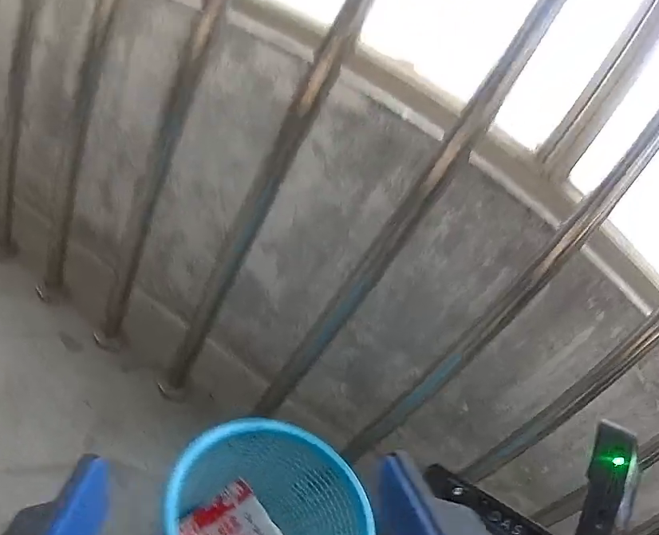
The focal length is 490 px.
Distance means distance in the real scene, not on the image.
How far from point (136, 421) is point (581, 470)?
2.468 feet

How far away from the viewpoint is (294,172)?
0.686 meters

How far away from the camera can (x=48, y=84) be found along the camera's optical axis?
0.752 m

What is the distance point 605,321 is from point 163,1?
2.527ft

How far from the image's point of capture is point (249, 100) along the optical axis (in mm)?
659

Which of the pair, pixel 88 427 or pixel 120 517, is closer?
pixel 120 517

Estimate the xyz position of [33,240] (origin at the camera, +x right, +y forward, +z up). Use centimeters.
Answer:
(-57.3, 83.7, 7.1)

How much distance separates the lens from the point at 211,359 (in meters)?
0.863

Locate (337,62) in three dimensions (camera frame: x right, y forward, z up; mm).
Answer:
(15, 467, 207)

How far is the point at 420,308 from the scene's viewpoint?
27.78 inches

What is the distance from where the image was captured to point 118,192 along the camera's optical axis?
31.92 inches

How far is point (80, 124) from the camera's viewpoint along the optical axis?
603 millimetres

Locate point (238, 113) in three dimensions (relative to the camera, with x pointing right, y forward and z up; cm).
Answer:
(-12.4, 67.4, 22.4)

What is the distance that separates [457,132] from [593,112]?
270 millimetres

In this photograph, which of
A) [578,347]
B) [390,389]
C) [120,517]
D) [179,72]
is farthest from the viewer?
[390,389]

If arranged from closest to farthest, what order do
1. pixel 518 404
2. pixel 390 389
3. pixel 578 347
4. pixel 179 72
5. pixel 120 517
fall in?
pixel 179 72, pixel 120 517, pixel 578 347, pixel 518 404, pixel 390 389

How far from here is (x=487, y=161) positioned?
0.602m

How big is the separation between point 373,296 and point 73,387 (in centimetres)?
49.4

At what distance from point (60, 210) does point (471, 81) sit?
24.95 inches

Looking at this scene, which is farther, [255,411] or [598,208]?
[255,411]

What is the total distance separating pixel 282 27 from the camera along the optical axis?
60.6 centimetres

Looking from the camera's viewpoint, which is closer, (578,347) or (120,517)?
(120,517)

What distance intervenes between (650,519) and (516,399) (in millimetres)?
362
